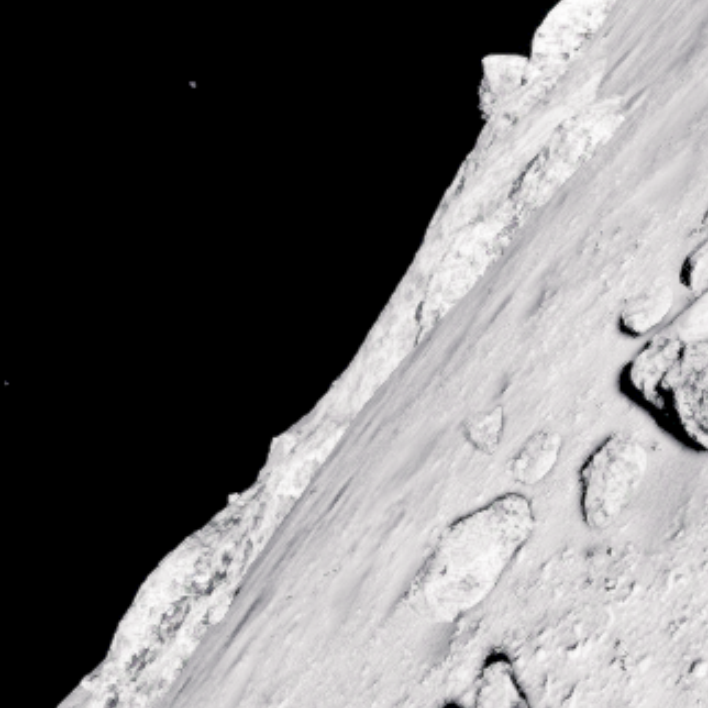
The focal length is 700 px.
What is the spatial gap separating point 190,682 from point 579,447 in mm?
8751

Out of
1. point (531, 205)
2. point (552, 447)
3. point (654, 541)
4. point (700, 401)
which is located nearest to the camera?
point (700, 401)

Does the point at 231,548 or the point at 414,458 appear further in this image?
the point at 231,548

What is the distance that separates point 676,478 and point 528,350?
3.21m

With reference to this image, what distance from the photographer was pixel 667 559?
4.49 meters

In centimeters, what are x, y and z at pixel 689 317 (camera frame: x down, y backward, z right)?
(-28, -514, 256)

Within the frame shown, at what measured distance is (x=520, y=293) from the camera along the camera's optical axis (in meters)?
9.26

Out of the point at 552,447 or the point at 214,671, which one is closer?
the point at 552,447

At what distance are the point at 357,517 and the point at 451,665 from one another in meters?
3.84

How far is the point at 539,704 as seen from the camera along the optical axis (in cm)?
467

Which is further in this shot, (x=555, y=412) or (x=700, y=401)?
(x=555, y=412)

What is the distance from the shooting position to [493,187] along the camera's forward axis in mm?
14373

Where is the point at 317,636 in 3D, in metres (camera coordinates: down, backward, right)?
(2.97, -8.12, -0.33)

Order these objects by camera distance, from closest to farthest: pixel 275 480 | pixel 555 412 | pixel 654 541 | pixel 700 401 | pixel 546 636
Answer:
pixel 700 401, pixel 654 541, pixel 546 636, pixel 555 412, pixel 275 480

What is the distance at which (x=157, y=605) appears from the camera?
56.4 ft

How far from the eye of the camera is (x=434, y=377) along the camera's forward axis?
10.6m

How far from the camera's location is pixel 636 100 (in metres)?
10.9

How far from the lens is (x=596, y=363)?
656 cm

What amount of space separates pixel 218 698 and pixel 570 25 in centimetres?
2033

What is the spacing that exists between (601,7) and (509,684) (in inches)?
861

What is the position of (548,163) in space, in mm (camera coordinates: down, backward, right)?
(-3371, -11803, 3467)

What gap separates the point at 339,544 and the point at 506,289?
13.6ft

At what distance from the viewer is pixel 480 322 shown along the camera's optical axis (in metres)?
10.2
